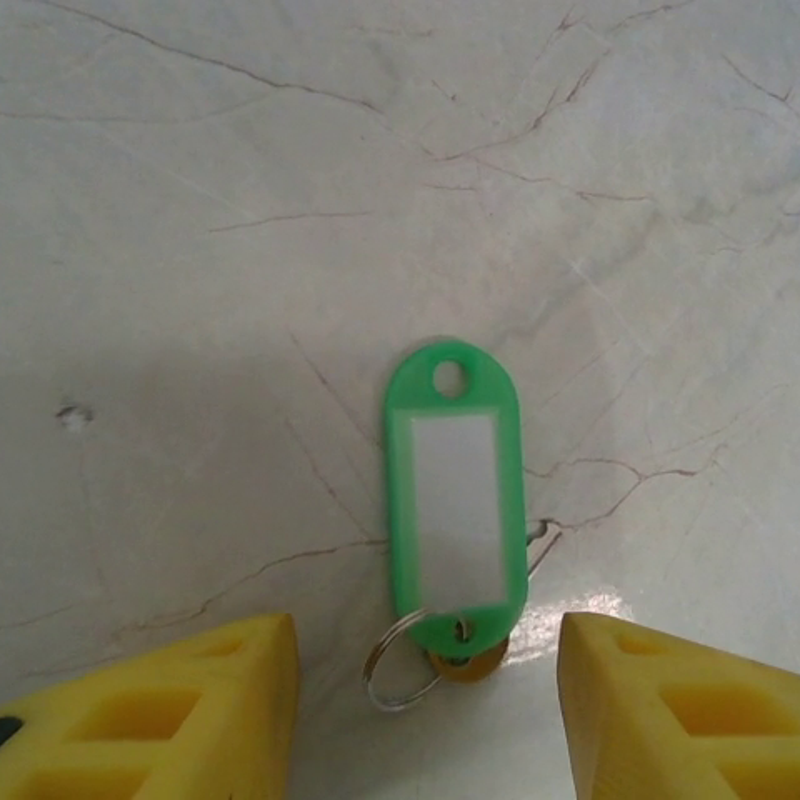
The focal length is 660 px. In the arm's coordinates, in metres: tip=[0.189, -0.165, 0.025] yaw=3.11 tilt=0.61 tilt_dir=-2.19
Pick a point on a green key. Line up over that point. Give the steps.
Green key: pixel (455, 499)
Where the gripper would land: (407, 632)
Gap right in the picture: about 0.007 m
Gap up in the picture: about 0.020 m
Picture right, in the arm's axes = (cos(yaw), sin(yaw)) = (cos(3.11), sin(3.11)) = (-1.000, 0.032)
Picture up, in the arm's axes = (-sin(yaw), cos(yaw)) = (-0.032, -1.000)
Move = gap right * picture right + gap up * picture up = 0.007 * (-1.000, 0.032) + 0.020 * (-0.032, -1.000) = (-0.008, -0.020) m
New position = tip + move = (0.189, -0.165) + (-0.008, -0.020) = (0.181, -0.185) m
Distance to move = sqrt((-0.008)^2 + (-0.020)^2) = 0.022 m
Lined up already (within 0.02 m)? 0.022 >= 0.02, so no
